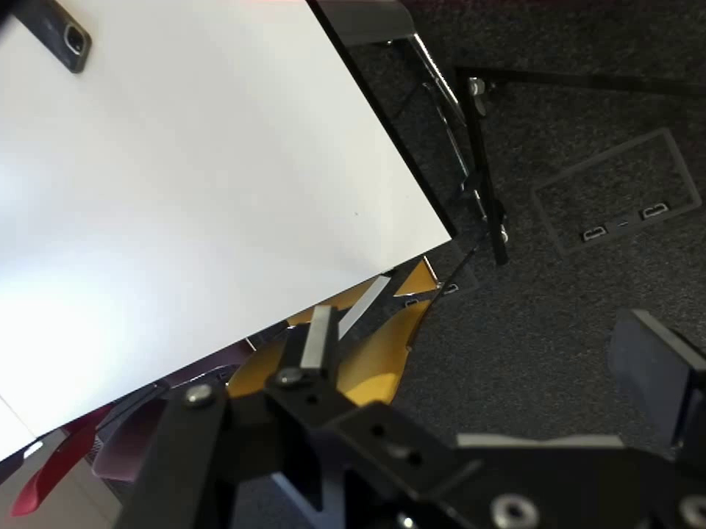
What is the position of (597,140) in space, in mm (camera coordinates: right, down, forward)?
(595, -301, 1198)

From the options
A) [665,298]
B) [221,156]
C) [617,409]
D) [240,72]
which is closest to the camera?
[240,72]

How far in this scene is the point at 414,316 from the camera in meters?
0.95

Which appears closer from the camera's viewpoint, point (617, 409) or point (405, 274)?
point (405, 274)

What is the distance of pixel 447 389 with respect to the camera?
1.73m

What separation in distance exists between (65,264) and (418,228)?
79.7 cm

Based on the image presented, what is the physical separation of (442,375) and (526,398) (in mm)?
281

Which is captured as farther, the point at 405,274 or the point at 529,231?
the point at 529,231

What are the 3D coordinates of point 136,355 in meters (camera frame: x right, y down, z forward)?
(-0.467, 0.198, 1.109)

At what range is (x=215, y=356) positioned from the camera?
1505mm

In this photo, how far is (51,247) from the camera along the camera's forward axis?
106.9 centimetres

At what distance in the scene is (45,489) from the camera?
5.771ft

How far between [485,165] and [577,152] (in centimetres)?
24.6

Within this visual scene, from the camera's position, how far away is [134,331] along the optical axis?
106.9 cm

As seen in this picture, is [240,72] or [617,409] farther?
[617,409]

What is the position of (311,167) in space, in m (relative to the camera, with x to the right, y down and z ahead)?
(-0.057, -0.136, 0.703)

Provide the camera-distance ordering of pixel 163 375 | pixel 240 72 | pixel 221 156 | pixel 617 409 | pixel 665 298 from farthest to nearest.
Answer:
pixel 617 409
pixel 665 298
pixel 163 375
pixel 221 156
pixel 240 72

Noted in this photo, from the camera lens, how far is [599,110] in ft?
3.84

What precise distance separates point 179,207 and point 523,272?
974mm

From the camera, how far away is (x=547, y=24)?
1.14m

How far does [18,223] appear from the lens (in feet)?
3.56

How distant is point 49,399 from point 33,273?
431 millimetres

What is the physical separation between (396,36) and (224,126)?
51.0 centimetres
